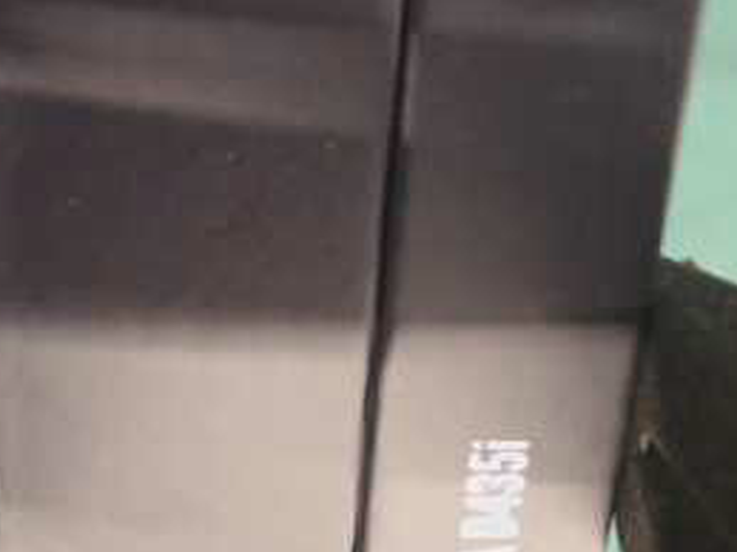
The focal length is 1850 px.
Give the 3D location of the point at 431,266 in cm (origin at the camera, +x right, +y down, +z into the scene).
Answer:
(0.4, -0.1, 12.7)

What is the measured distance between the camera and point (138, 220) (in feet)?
0.40

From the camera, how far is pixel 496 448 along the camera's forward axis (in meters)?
0.14

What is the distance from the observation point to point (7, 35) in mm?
114

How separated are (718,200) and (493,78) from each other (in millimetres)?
347

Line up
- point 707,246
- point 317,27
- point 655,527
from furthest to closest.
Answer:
point 707,246 → point 655,527 → point 317,27

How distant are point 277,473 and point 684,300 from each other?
3.2cm

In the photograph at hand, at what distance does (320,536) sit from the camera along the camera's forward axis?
0.457ft

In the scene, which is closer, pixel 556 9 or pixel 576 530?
pixel 556 9

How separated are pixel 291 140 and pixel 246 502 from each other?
0.03 m

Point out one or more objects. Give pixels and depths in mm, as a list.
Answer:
- black box (266, 103): 118 mm

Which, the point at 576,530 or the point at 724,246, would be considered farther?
the point at 724,246

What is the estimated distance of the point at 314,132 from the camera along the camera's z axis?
12.0 centimetres

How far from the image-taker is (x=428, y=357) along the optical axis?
0.13 metres

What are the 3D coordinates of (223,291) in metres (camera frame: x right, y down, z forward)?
(-0.010, 0.001, 0.126)

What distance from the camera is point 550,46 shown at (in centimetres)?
11.8

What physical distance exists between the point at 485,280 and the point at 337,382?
13mm

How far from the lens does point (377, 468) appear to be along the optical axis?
0.449ft
